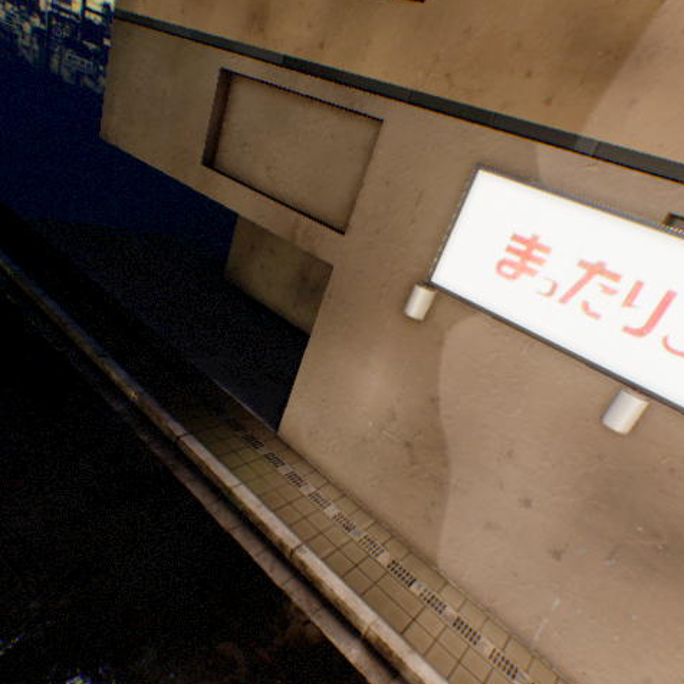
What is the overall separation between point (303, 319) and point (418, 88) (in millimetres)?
8219

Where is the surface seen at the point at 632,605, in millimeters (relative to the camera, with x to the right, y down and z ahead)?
(3394, 3086, 5078)

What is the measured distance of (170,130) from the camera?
9596 millimetres

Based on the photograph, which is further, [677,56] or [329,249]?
[329,249]

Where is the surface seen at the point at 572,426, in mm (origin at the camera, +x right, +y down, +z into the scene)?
(2745, 1019, 5388)

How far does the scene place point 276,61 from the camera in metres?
7.77

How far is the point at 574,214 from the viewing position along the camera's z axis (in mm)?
5076

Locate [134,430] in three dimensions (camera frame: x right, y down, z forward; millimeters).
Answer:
(-3435, 1488, 7515)

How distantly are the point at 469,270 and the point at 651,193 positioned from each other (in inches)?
77.3

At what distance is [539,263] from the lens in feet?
17.4

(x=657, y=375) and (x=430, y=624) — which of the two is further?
(x=430, y=624)

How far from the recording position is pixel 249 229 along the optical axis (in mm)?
14913

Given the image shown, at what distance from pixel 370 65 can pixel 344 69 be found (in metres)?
0.45

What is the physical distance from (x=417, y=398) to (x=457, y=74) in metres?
4.18

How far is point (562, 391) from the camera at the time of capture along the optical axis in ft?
17.8

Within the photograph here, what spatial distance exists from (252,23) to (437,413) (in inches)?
274

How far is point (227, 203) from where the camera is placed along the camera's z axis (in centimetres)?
875

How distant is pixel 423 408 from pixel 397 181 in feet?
10.5

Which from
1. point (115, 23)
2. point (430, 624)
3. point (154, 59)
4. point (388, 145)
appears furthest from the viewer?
point (115, 23)

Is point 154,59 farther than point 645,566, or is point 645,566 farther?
point 154,59

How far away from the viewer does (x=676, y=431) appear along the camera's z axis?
15.7ft

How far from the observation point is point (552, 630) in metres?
5.63

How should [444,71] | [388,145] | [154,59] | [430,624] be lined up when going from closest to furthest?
1. [430,624]
2. [444,71]
3. [388,145]
4. [154,59]
